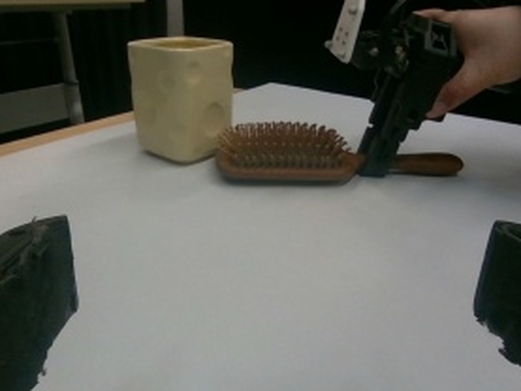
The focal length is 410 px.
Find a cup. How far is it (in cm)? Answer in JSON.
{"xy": [179, 64], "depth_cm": 35.8}
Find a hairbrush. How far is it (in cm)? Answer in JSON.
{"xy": [268, 151], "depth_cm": 37.6}
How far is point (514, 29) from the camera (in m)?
0.33
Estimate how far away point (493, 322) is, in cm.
8.5
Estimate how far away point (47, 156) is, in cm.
42.4
